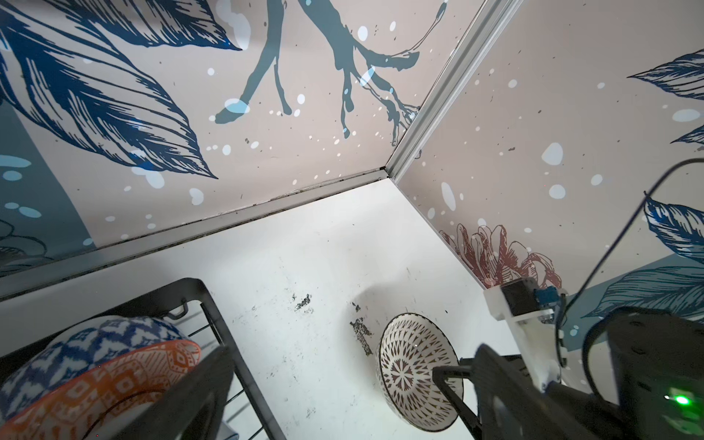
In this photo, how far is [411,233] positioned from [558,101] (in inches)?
12.45

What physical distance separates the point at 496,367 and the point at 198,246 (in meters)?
0.35

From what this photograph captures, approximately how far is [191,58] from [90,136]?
0.12 metres

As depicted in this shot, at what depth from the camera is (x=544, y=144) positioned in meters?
0.42

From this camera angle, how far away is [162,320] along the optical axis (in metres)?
0.20

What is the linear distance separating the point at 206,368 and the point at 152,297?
0.643 feet

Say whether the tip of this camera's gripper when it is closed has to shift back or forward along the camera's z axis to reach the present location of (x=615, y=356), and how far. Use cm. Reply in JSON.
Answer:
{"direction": "forward", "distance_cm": 7.1}

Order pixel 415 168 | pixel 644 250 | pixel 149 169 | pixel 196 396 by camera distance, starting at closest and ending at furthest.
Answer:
pixel 196 396
pixel 149 169
pixel 644 250
pixel 415 168

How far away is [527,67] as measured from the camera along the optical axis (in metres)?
0.42

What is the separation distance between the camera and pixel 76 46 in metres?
0.19

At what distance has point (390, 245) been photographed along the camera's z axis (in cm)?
46.8

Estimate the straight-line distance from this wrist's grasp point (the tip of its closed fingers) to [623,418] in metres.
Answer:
0.22

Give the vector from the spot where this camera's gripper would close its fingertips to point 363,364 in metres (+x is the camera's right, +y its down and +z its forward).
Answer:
(0.018, 0.132, 0.229)

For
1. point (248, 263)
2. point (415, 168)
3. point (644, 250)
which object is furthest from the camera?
point (415, 168)

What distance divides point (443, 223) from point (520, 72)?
1.043ft

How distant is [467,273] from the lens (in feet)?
1.66

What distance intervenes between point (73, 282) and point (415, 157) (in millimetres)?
613

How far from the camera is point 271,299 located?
324 millimetres

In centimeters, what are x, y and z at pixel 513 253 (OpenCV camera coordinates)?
(33.6, 7.4, 51.1)

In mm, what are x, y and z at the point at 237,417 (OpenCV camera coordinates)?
(-112, 188, 245)

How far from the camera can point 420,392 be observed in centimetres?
30.9

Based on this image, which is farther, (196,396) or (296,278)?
(296,278)

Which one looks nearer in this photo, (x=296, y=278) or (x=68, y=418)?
(x=68, y=418)

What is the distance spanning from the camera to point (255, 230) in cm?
37.5

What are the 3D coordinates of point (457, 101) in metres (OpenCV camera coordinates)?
(0.221, -0.220, 0.512)

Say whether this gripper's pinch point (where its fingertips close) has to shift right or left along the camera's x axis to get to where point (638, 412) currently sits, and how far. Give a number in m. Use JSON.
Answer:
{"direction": "right", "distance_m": 0.183}
